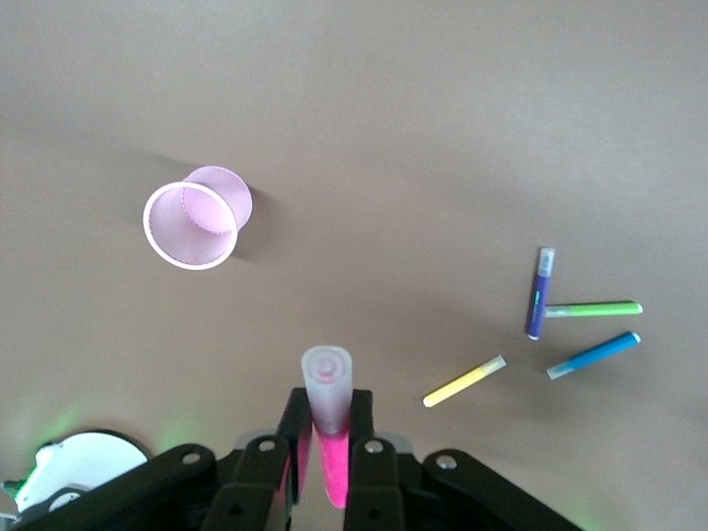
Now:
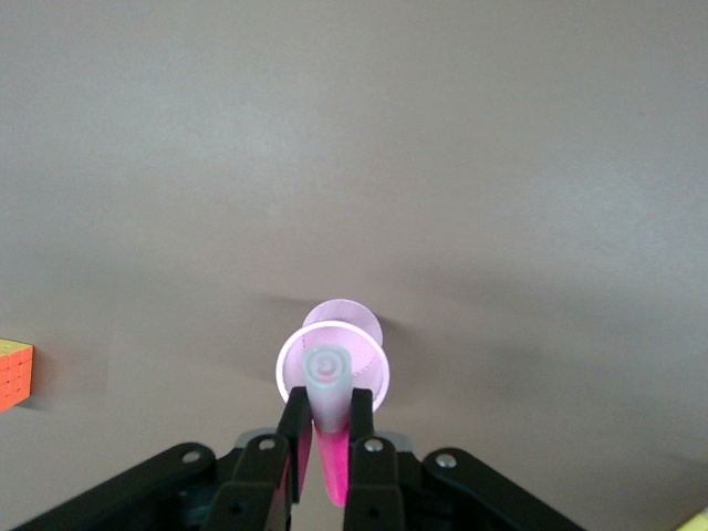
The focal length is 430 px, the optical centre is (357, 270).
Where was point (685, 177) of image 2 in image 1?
[521, 107]
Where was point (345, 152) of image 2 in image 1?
[229, 26]
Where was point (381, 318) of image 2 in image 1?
[253, 189]
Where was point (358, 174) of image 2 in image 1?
[240, 51]
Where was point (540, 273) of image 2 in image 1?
[390, 170]
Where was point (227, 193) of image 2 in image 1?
[113, 46]
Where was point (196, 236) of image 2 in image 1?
[82, 85]
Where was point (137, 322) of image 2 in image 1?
[27, 159]
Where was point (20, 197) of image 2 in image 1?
out of view
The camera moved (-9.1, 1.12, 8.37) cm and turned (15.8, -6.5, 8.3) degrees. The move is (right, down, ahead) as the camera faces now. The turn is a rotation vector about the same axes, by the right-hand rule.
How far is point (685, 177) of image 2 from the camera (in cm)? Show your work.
Same point in image 1: (521, 107)
Lens distortion: small
Corrected for the turn = (521, 107) rotated by (-15.8, 6.5, -8.3) degrees = (549, 204)
Disparity in x = 549 − 685 = -136 px
Pixels from centre = 549 − 357 = 192 px
Depth = (focal length × move right − pixels from centre × move ahead) / disparity = (430 × (-9.1) − 192 × 8.37) / (-136) = (-3913 − 1607.04) / (-136) = -5520.04 / (-136) = 40.6 cm
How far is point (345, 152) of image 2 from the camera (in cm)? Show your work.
Same point in image 1: (229, 26)
Lens distortion: small
Corrected for the turn = (229, 26) rotated by (-15.8, 6.5, -8.3) degrees = (269, 183)
Disparity in x = 269 − 345 = -76 px
Pixels from centre = 269 − 357 = -88 px
Depth = (focal length × move right − pixels from centre × move ahead) / disparity = (430 × (-9.1) − (-88) × 8.37) / (-76) = (-3913 − (-736.56)) / (-76) = -3176.44 / (-76) = 41.8 cm
